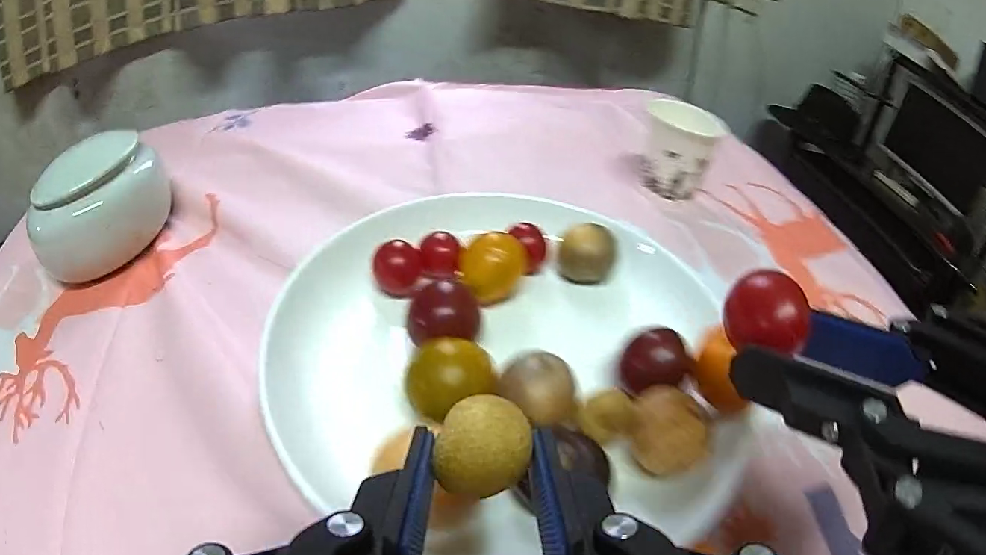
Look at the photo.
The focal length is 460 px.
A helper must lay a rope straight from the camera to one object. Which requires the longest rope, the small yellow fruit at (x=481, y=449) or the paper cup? The paper cup.
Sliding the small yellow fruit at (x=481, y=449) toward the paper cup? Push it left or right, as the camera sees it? Right.
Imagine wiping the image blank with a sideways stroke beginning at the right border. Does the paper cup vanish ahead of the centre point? Yes.
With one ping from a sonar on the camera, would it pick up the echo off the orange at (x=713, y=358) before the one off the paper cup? Yes.
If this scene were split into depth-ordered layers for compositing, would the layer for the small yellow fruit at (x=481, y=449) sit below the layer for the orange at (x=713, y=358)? No.
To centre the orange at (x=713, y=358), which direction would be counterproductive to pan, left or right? Left.
